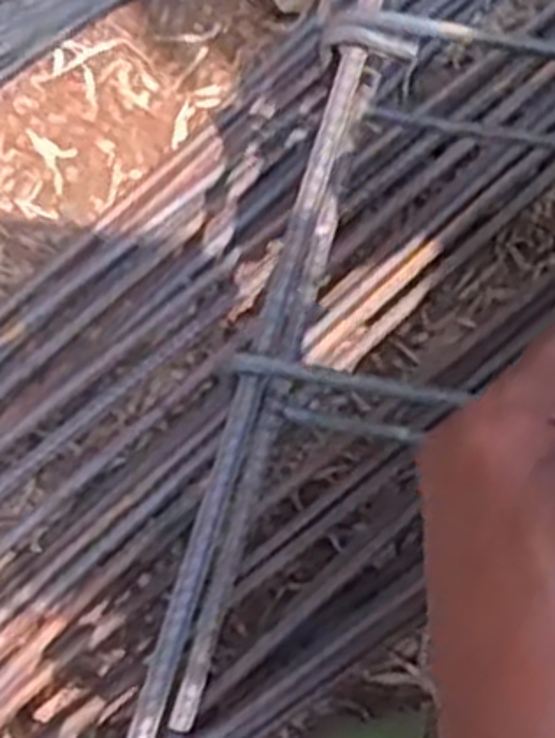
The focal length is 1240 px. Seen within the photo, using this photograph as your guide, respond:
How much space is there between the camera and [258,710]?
0.732m

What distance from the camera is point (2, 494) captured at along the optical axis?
2.518ft

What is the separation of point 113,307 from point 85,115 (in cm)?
12.4

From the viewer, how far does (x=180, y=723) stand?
0.547 meters

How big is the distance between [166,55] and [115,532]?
12.42 inches

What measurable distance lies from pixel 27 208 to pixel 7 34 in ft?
0.339

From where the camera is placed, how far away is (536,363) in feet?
1.036

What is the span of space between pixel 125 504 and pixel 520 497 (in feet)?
1.502

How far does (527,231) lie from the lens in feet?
2.646

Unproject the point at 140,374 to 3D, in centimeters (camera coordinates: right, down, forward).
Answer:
(-8.3, 0.4, 77.6)

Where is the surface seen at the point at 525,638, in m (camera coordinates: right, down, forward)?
(0.059, 0.064, 0.285)

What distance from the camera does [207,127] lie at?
800 mm

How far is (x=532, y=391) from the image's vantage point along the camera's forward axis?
0.312 metres

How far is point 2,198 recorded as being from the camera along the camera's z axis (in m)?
0.795

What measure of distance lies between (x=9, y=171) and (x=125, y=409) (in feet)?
0.542

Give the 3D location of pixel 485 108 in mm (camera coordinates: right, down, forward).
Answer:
(136, -169, 803)

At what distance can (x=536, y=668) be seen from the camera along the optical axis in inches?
11.04

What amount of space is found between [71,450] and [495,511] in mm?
513
